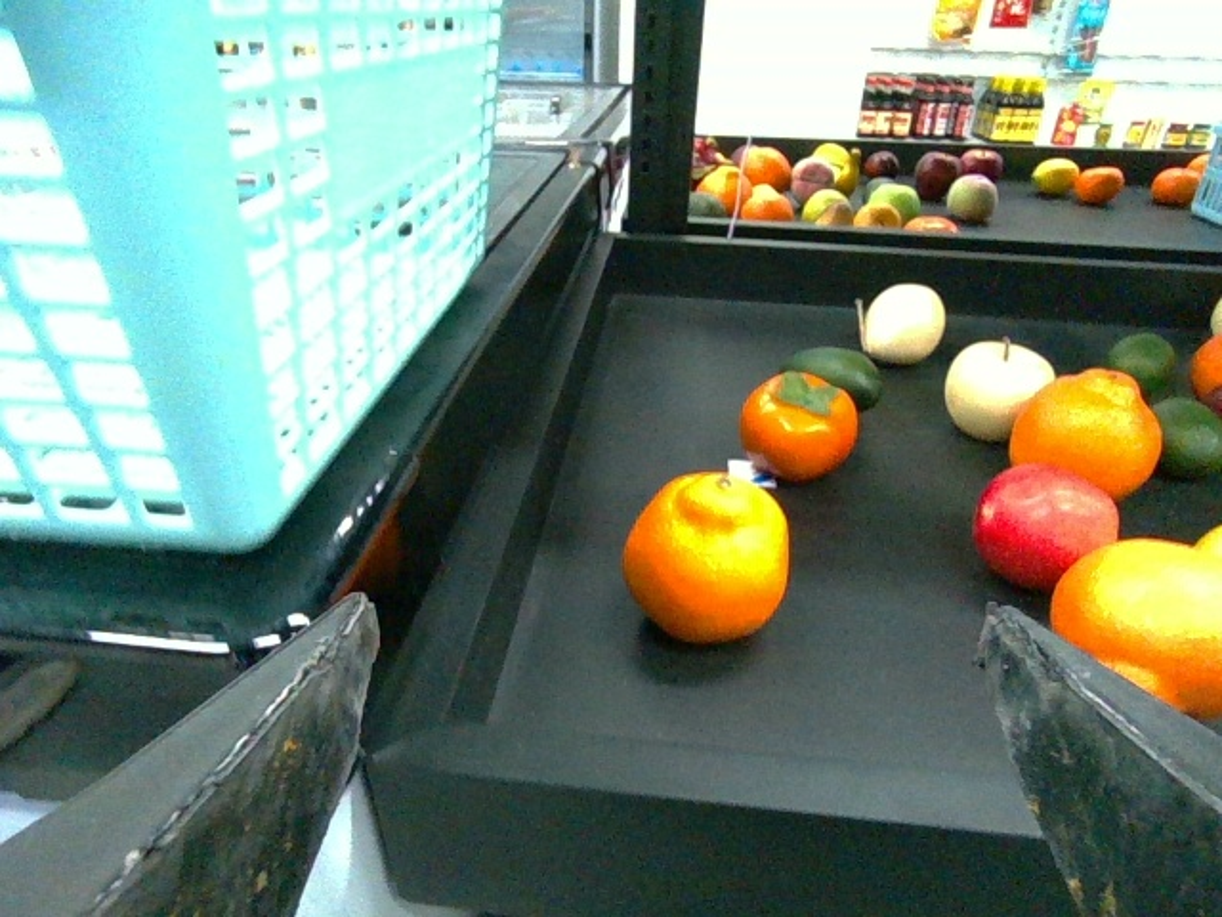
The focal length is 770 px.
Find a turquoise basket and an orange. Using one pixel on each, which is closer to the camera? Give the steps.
Turquoise basket: at (231, 251), depth ≈ 19.1 cm
Orange: at (707, 554), depth ≈ 41.8 cm
Compare the depths: 19.1 < 41.8
Closer: turquoise basket
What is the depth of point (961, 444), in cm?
67.6
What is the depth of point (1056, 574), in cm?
46.3
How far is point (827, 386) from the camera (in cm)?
62.3
